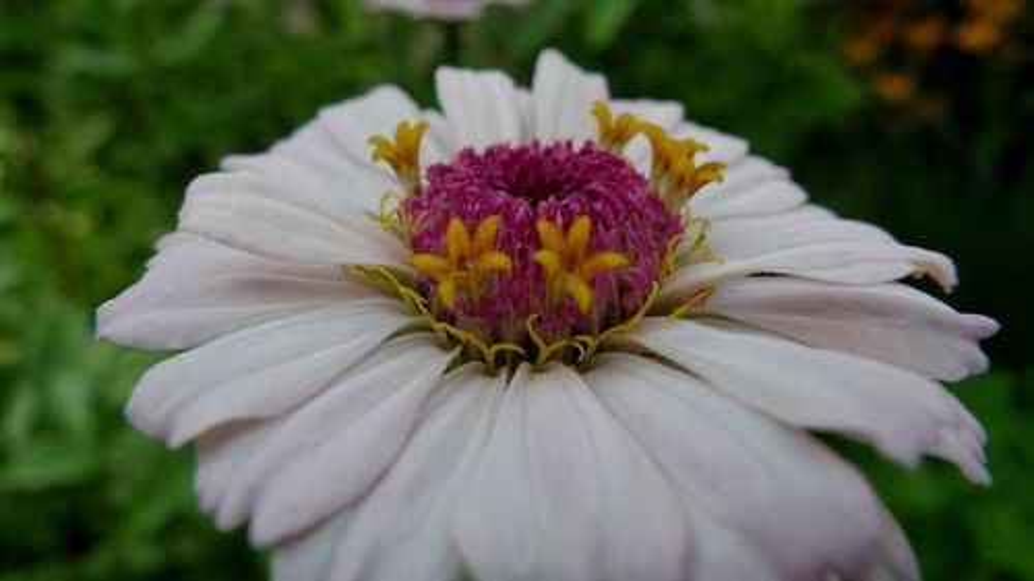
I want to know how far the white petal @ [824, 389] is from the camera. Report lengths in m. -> approximately 0.114 metres
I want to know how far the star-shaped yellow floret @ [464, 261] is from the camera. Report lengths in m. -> approximately 0.128 metres
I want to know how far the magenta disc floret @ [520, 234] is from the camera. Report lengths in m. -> approximately 0.133 metres
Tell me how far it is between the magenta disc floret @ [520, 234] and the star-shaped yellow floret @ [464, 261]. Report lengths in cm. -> approximately 0.7 centimetres
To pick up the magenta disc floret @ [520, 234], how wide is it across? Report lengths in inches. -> approximately 0.8 inches
